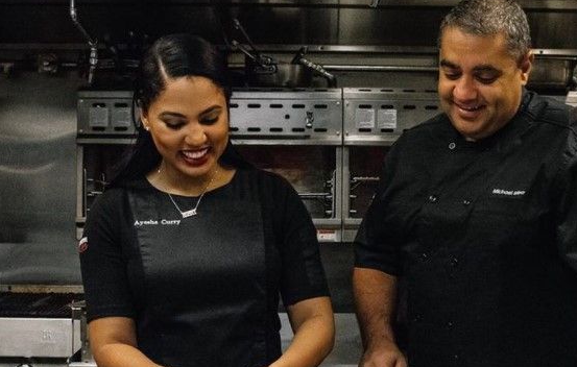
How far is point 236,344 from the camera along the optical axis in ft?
7.25

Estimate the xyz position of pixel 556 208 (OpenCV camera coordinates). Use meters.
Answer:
(0.68, 0.06, 2.23)

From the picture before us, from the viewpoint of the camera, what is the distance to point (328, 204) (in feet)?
13.1

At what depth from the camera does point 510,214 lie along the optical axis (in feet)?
7.37

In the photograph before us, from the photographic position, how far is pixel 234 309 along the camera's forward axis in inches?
87.1

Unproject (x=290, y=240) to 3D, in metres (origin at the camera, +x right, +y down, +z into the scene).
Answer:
(0.01, 0.15, 2.27)

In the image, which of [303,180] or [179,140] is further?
[303,180]

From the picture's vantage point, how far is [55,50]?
445 centimetres

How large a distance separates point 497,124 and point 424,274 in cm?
44

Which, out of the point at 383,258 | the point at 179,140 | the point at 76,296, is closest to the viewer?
the point at 179,140

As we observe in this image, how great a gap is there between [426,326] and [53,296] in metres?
2.38

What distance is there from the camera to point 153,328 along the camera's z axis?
7.22ft

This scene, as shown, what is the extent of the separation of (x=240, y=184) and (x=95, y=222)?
0.37 m

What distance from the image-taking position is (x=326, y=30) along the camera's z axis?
14.4ft

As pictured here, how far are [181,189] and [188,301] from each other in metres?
0.29

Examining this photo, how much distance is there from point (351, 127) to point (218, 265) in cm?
181

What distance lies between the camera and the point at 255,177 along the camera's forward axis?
2.31 m

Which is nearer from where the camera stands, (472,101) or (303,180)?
(472,101)

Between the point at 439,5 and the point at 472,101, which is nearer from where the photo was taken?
the point at 472,101

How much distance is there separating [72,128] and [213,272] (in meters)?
2.52

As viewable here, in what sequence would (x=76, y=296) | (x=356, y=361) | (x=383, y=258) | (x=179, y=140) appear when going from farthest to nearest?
1. (x=76, y=296)
2. (x=356, y=361)
3. (x=383, y=258)
4. (x=179, y=140)

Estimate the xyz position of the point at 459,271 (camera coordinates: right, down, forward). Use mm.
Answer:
(447, 231, 2295)

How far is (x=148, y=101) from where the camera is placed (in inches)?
84.2
